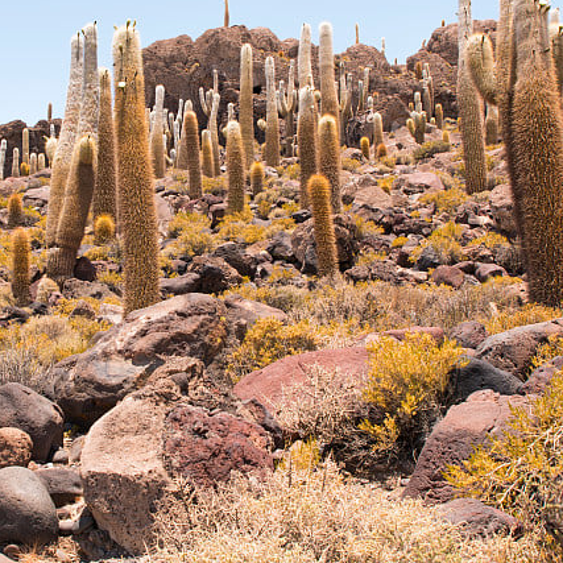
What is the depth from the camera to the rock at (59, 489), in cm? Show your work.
Edges: (37, 475), (80, 475)
True span parallel to the image plane ≈ 33.6 cm
Span in the image = 80 − 37 = 43 px
Focal length ≈ 660 px
Distance from the camera = focal length × true span / span in the image = 660 × 33.6 / 43 = 515.7 cm
